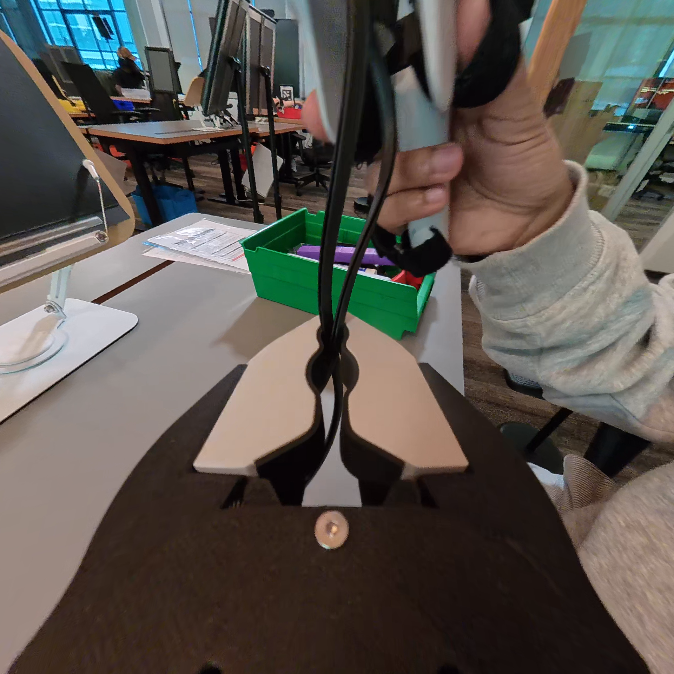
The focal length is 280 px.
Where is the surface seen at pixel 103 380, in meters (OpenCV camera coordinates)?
(-0.288, 0.054, 0.348)

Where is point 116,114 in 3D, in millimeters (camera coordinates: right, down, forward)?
(-1952, -1961, 2498)

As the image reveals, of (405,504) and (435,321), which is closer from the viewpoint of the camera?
(405,504)

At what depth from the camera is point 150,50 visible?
246.1cm

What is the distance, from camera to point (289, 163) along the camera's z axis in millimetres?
3827

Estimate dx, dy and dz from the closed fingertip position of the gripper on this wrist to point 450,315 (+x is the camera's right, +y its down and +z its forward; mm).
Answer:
(201, -29, 354)

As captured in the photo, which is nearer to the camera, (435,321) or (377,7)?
(377,7)

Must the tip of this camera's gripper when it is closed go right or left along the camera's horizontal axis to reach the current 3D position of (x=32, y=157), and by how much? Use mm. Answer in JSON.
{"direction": "left", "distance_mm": 317}

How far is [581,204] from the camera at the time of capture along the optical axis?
0.532 ft

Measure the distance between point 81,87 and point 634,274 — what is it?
370.0 centimetres

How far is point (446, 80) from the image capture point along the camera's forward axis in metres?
0.097

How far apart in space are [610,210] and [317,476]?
14.018ft

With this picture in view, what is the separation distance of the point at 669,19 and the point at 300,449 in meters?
6.375

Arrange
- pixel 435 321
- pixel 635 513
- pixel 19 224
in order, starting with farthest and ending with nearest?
pixel 435 321 → pixel 19 224 → pixel 635 513

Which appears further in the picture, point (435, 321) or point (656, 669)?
point (435, 321)

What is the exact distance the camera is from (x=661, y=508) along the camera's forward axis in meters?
0.206

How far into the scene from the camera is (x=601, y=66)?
3672mm

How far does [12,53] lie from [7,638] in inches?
20.29

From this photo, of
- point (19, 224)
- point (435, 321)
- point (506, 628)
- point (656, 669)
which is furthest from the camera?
point (435, 321)

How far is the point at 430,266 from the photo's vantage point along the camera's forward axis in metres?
0.166

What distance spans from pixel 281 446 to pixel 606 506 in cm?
31.3

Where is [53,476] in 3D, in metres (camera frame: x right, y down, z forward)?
(-0.262, 0.130, 0.262)

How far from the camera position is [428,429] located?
0.238 feet

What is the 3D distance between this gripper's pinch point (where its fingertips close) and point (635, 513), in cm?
28.1

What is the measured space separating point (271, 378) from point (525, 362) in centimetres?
25.4

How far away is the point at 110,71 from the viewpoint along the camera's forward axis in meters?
4.263

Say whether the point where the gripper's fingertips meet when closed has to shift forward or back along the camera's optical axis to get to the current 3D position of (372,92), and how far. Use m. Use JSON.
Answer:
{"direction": "back", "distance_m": 0.028}
